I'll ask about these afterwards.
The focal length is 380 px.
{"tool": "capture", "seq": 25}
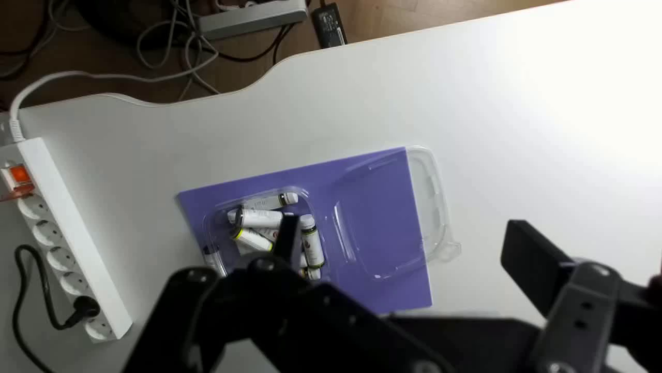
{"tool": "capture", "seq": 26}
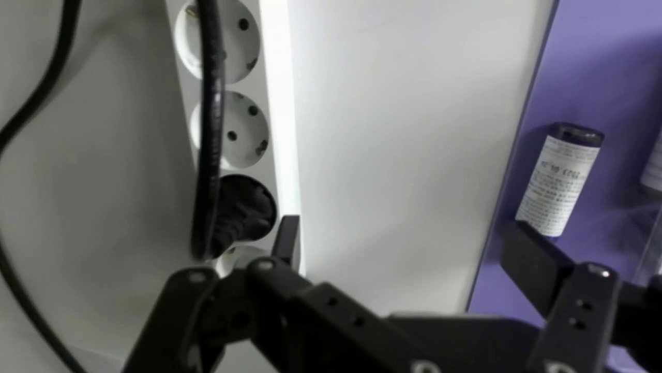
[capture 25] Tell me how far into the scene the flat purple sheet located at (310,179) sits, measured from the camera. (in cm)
53

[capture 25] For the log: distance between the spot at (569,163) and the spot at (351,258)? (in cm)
33

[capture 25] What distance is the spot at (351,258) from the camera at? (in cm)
57

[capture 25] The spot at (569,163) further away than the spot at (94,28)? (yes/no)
no

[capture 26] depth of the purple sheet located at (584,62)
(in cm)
19

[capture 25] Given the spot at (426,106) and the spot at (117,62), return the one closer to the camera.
spot at (426,106)

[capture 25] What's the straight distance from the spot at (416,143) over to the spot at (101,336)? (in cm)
57

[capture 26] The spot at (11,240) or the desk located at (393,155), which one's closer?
desk located at (393,155)

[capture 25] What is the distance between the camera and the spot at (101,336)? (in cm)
60

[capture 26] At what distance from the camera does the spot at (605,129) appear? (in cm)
20

